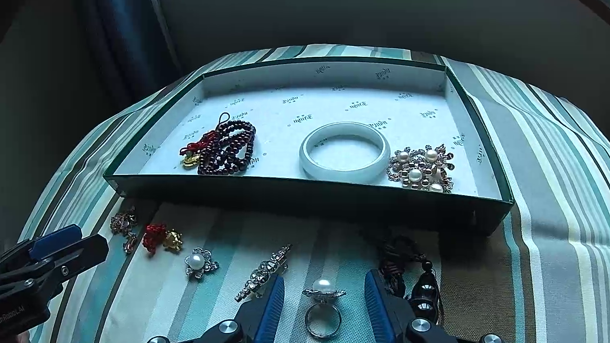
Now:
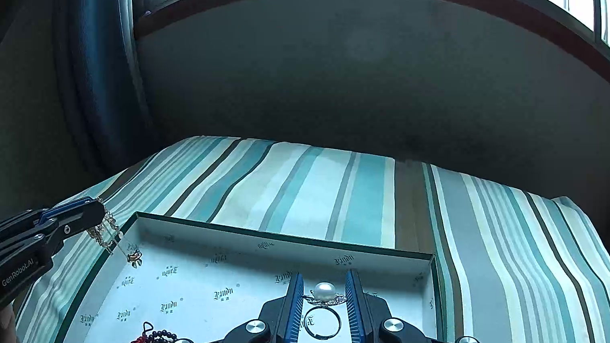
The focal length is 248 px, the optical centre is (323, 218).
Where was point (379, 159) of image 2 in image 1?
[398, 50]
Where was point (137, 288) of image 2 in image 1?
[204, 118]
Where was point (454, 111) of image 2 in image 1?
[458, 28]
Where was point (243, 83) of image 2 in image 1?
[269, 14]
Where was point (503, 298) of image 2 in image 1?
[510, 114]
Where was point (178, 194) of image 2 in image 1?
hidden
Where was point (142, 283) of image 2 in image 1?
[210, 114]
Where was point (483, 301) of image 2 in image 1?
[494, 111]
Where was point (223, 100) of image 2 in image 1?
[251, 30]
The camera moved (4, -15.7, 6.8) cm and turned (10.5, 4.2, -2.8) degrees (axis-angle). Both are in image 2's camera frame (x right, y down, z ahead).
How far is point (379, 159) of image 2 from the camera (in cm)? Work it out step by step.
Match in image 1: (398, 50)
Lens distortion: too large to triangulate
Estimated depth ≈ 40.4 cm
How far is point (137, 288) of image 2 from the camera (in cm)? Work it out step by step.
Match in image 1: (204, 118)
Lens distortion: too large to triangulate
Estimated depth ≈ 20.2 cm
